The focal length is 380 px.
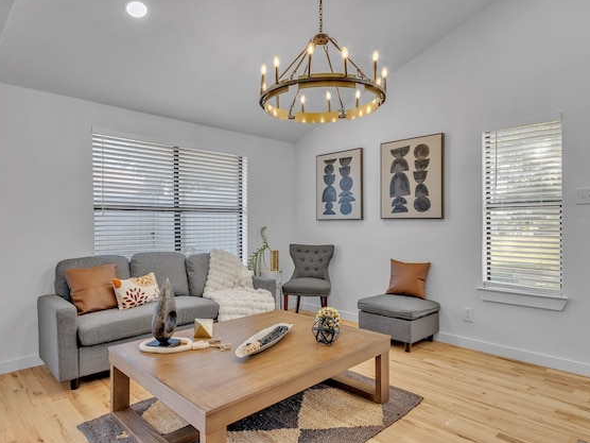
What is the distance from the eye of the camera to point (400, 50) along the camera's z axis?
4034 mm

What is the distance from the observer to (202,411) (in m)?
1.55

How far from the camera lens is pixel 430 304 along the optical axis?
386 centimetres

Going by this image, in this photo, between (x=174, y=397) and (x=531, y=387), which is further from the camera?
(x=531, y=387)

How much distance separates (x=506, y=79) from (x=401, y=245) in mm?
1910

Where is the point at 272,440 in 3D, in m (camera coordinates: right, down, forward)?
(-0.13, 1.25, 2.14)

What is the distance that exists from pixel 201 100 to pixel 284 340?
2746mm

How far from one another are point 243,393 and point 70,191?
9.04 ft

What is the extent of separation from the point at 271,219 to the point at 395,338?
2.34 m

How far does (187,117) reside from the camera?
4.24 m

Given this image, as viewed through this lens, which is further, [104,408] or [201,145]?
[201,145]

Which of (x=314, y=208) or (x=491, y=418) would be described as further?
(x=314, y=208)

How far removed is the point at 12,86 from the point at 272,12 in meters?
2.30

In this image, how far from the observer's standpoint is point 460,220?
12.6 feet

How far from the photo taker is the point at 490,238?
12.2ft

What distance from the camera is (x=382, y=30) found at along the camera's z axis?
12.0 ft

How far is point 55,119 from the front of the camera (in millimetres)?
3345

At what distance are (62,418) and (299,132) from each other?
13.5 feet

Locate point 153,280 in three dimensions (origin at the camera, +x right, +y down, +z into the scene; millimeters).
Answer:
(-1338, 561, 3496)

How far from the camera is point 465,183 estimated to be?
12.5ft

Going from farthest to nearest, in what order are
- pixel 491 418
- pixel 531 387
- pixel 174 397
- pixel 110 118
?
pixel 110 118 → pixel 531 387 → pixel 491 418 → pixel 174 397

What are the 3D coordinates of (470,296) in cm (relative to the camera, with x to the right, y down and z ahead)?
(173, 74, 379)

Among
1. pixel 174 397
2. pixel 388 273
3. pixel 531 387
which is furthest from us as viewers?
pixel 388 273
